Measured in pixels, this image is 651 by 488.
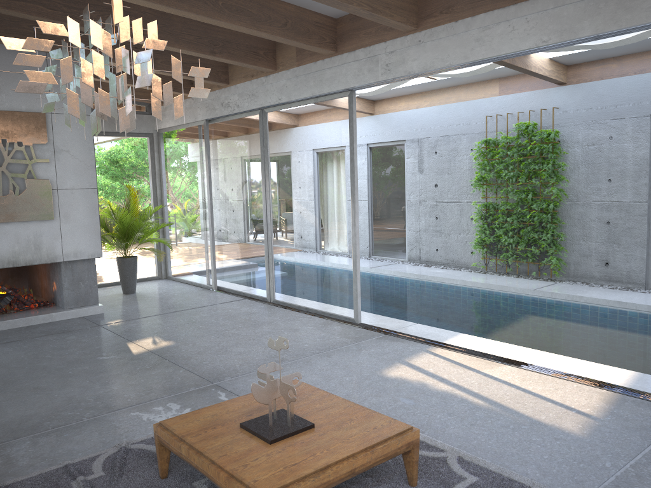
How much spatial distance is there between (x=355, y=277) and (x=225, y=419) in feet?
11.8

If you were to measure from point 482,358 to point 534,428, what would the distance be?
152 cm

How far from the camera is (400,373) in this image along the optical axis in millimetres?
4961

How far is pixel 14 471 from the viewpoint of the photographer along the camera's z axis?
3444mm

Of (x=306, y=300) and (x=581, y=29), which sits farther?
(x=306, y=300)

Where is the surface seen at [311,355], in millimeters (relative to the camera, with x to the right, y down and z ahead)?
(-142, 1108, 5597)

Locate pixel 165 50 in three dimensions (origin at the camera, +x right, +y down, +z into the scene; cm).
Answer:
(-212, -257, 747)

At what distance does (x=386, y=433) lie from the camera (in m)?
3.01

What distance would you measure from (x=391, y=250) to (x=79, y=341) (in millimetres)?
7069

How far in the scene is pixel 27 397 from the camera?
15.3 ft

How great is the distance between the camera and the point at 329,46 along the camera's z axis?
626 centimetres

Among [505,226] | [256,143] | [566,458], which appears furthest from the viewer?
[505,226]

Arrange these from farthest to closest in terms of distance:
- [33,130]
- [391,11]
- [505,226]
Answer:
[505,226] → [33,130] → [391,11]

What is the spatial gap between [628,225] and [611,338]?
9.46 ft

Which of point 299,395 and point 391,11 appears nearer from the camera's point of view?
point 299,395

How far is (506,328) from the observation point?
21.5 feet

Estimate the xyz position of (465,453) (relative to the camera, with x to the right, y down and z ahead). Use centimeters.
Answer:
(87, 129, 348)

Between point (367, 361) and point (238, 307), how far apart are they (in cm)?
300

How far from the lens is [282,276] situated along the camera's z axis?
784cm

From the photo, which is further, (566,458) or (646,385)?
(646,385)

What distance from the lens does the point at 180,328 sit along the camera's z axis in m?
6.77

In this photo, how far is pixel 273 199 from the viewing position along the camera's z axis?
25.7ft

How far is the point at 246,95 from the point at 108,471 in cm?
563
